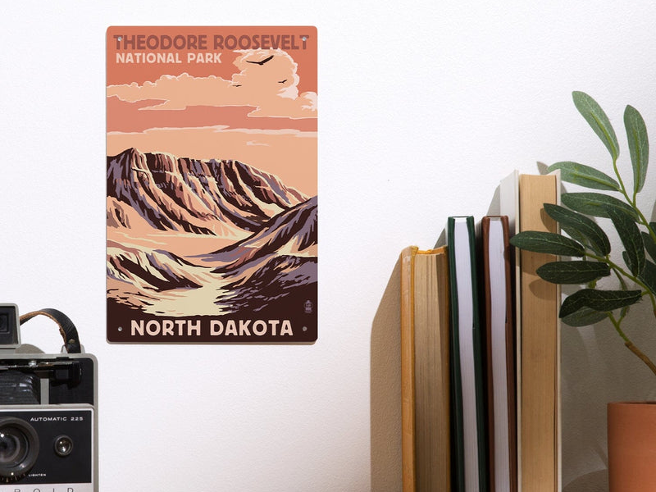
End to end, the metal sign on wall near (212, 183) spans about 23.1 centimetres.
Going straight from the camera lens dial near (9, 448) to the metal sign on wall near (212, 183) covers 25.9 centimetres.
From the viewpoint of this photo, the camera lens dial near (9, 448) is 85.6 centimetres away.
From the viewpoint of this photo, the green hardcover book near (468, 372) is 89.6 centimetres away.
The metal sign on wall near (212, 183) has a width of 15.4 centimetres.
